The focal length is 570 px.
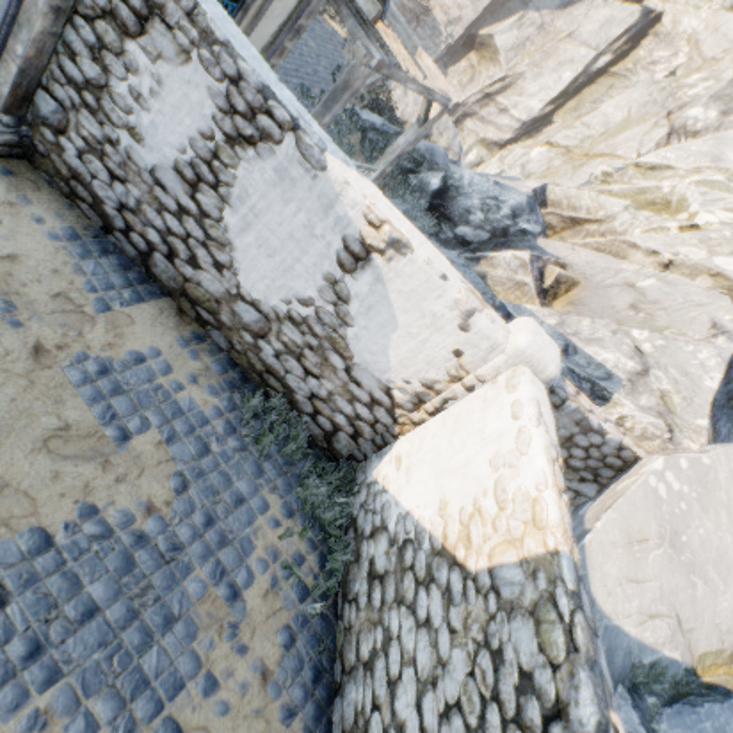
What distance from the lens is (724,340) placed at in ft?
35.1

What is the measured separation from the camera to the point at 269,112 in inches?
232

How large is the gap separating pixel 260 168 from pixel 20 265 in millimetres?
2815

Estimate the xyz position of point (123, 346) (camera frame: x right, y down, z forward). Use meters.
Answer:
(-2.80, -0.23, 6.54)

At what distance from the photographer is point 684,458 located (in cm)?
734

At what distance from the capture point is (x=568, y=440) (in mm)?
7400

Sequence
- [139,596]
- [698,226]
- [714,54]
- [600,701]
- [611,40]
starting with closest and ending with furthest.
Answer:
[600,701], [139,596], [698,226], [714,54], [611,40]

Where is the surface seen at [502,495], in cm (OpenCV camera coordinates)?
(135, 129, 563)

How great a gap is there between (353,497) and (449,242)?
10.6 meters

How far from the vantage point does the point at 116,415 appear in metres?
6.00

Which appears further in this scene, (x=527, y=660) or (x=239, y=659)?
(x=239, y=659)

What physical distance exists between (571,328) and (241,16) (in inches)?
287

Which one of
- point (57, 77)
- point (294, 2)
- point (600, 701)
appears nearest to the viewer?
point (600, 701)

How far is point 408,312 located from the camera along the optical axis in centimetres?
651

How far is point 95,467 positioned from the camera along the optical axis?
554 cm

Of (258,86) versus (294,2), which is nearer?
(258,86)

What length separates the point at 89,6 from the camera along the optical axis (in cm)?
587

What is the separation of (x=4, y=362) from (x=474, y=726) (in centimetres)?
539

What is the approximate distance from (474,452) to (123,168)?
205 inches

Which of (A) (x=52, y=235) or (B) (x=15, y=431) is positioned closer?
(B) (x=15, y=431)

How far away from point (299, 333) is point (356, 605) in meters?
3.29

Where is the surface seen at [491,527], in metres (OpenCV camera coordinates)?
(1.22, 1.58, 5.54)

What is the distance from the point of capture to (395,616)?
5897 mm
